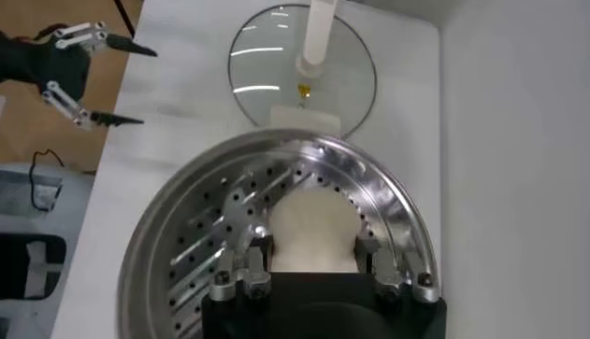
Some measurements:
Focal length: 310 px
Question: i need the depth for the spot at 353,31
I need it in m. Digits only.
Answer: 0.622

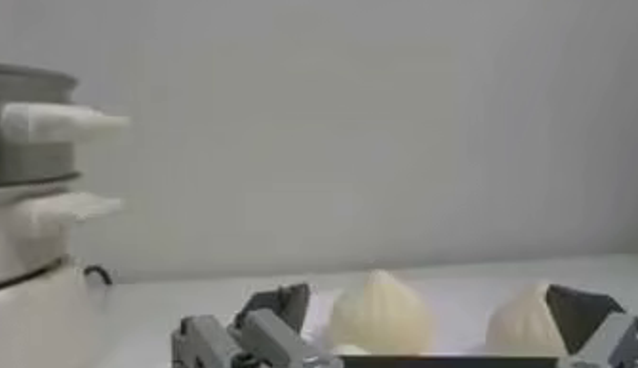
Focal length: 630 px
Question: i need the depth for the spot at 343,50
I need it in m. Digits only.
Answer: 0.720

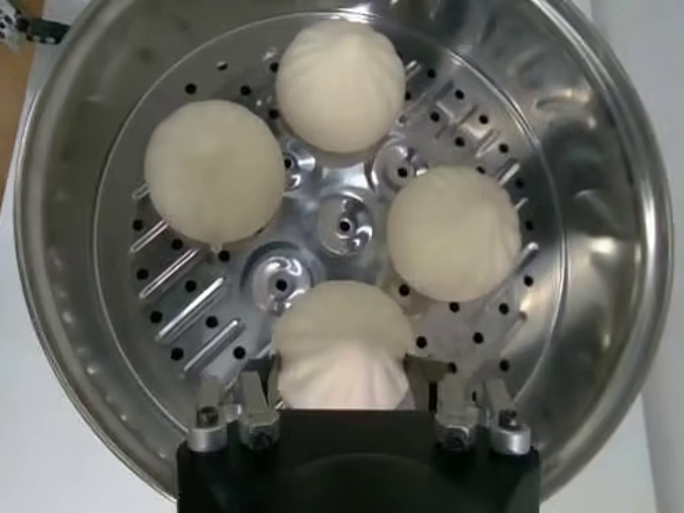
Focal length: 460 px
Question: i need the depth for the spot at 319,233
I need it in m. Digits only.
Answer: 0.272

